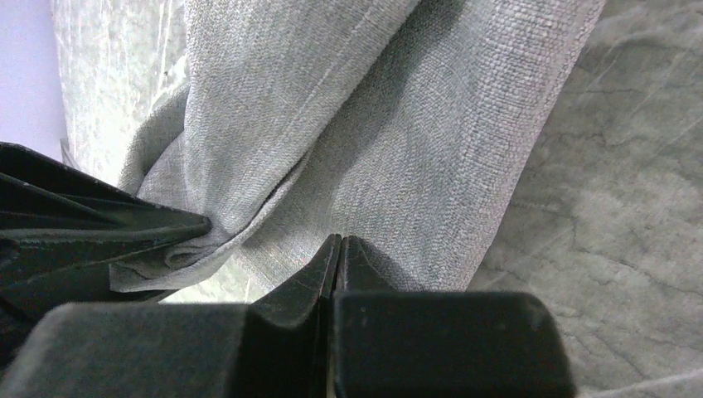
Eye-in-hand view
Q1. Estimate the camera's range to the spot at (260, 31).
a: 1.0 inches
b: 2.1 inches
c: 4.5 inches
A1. c

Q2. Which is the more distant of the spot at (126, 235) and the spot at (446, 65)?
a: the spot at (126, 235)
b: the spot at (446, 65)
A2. a

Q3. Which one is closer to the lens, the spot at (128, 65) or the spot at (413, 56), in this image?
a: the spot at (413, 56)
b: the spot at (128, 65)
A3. a

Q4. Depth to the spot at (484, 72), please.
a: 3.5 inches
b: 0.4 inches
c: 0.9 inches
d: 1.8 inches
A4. a

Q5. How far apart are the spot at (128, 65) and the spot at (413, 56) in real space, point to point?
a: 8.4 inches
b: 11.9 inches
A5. b

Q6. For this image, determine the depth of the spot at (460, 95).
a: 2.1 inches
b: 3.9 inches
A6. b

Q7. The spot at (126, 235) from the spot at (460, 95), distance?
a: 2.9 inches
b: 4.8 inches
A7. b

